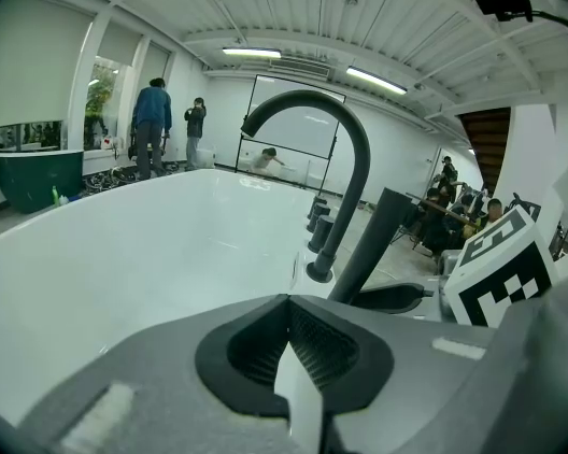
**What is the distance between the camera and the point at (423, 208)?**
~2.27 meters

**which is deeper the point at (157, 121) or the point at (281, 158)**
the point at (281, 158)

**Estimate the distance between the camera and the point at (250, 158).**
~3.56 meters

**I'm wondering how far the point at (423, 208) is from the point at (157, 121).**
~4.45 meters

